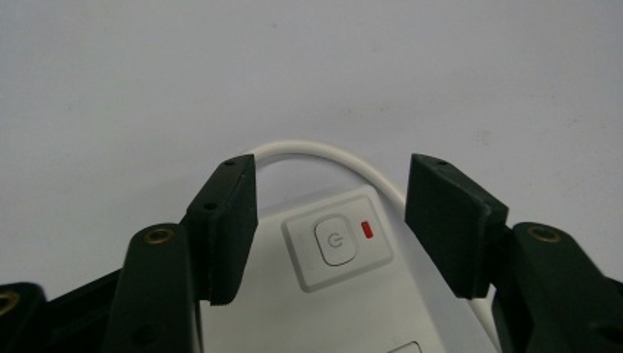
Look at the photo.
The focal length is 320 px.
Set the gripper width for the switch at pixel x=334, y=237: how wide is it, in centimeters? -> Best guess: 1.2 cm.
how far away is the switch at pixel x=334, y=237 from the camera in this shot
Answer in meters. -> Its depth is about 0.125 m.
